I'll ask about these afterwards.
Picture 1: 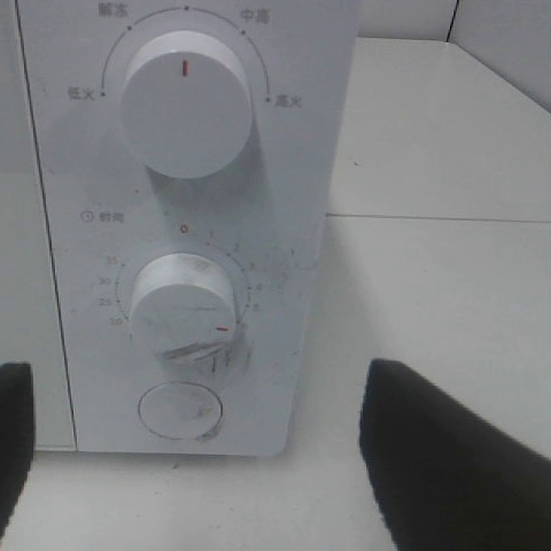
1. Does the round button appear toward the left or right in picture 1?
left
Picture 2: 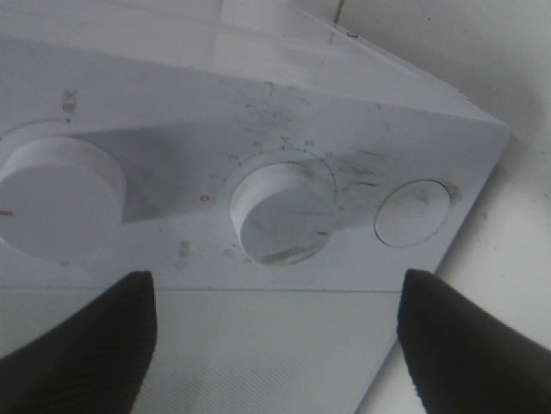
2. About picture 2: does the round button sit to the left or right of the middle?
right
